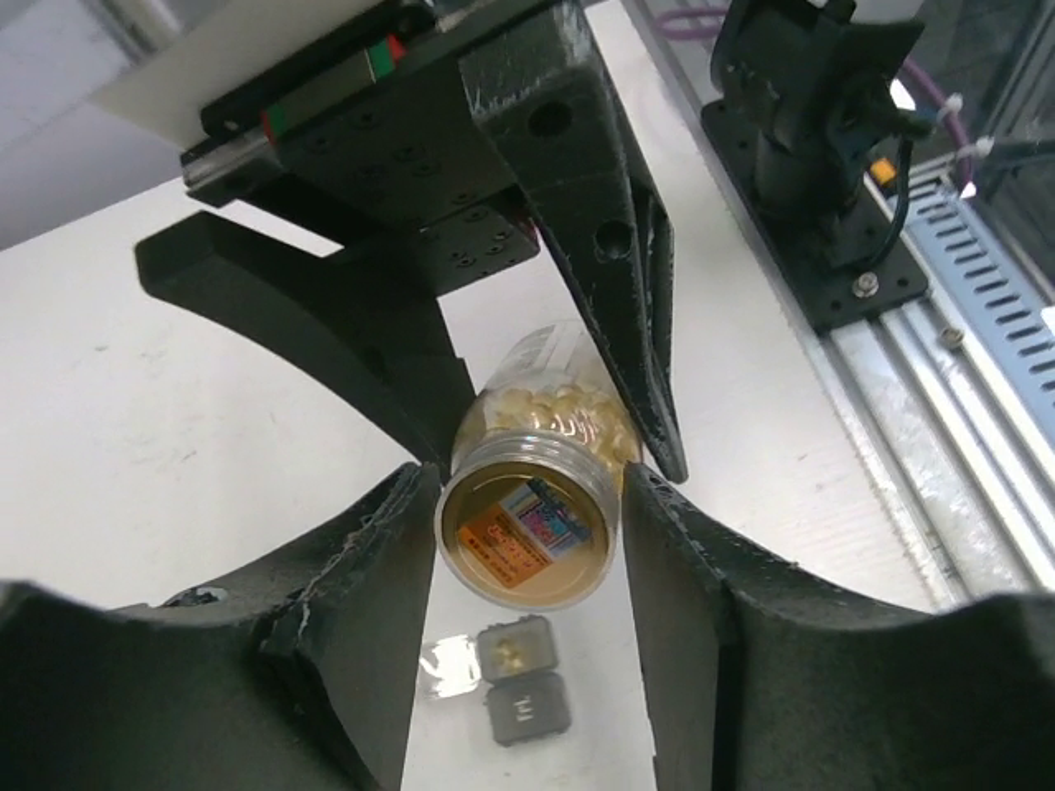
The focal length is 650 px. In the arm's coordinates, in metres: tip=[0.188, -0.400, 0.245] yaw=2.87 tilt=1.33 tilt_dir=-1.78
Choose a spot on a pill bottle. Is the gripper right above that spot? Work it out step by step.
Pill bottle: at (548, 440)
Going straight down, the gripper lands at: (528, 480)
Offset right in the picture ≈ 0.007 m
Offset up in the picture ≈ 0.005 m
Picture right, in the arm's axes = (cos(yaw), sin(yaw)) = (cos(2.87), sin(2.87)) = (-0.963, 0.268)
Picture up, in the arm's axes = (-sin(yaw), cos(yaw)) = (-0.268, -0.963)
Move = offset right × picture right + offset up × picture up = 0.007 × (-0.963, 0.268) + 0.005 × (-0.268, -0.963) = (-0.008, -0.003) m
Target = tip + move = (0.188, -0.400) + (-0.008, -0.003) = (0.180, -0.403) m
Length of the move = √((-0.008)² + (-0.003)²) = 0.009 m
Lined up (within 0.02 m)? 0.009 < 0.02, so yes
